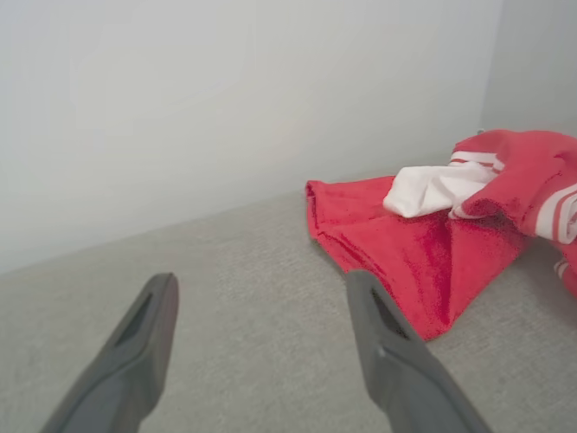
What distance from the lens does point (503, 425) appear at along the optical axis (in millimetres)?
209

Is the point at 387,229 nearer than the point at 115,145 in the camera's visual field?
Yes

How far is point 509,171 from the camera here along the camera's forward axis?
0.962ft

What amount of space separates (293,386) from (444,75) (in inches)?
22.31

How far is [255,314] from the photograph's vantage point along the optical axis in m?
0.280

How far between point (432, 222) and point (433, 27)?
403mm

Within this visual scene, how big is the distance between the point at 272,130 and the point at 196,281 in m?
0.296

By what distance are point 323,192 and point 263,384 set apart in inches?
7.67

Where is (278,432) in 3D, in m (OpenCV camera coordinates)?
(-0.005, 0.109, 0.212)

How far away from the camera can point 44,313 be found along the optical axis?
0.991 ft

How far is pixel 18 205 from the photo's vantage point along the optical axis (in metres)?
0.459

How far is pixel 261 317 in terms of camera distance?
0.908ft

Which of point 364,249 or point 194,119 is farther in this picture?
point 194,119

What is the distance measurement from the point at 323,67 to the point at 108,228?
0.341 metres

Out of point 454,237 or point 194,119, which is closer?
point 454,237

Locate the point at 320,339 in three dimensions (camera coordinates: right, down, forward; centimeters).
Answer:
(1.9, 7.5, 25.8)

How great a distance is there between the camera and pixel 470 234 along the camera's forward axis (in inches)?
11.37

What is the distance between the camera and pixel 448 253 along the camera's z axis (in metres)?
0.302

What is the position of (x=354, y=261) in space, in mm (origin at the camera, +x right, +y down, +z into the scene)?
(45, 32, 296)

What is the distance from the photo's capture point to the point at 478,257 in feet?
0.909

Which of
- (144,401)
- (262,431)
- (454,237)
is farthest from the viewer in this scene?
(454,237)

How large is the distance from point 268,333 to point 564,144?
0.244 m

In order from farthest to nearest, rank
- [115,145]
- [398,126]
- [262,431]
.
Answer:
[398,126]
[115,145]
[262,431]
